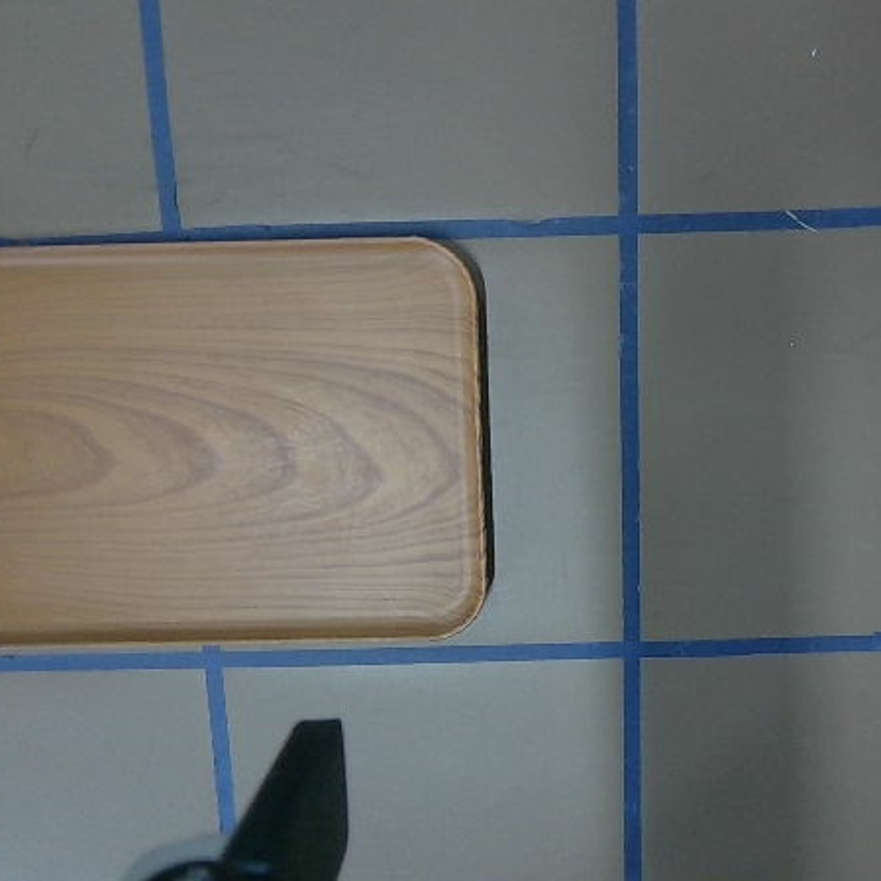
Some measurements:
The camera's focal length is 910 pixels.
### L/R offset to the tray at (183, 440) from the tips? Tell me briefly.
Approximately 8.4in to the left.

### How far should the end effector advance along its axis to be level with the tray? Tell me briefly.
Roughly 13.6in.

